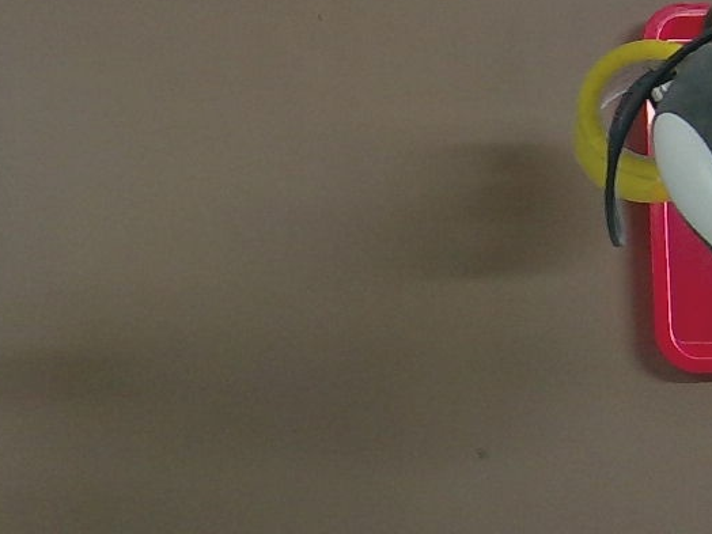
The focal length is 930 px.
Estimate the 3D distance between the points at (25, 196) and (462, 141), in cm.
41.0
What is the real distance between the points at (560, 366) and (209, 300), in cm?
32.4
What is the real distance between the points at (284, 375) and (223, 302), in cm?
8.7
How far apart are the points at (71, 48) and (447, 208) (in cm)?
38.3
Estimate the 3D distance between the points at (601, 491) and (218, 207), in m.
0.430
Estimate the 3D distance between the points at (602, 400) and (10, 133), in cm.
59.9
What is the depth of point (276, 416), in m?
0.840
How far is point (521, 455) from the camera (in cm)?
83.7
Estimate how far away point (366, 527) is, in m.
0.828
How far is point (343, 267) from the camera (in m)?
0.849
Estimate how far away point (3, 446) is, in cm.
84.1
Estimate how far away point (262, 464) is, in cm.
83.7
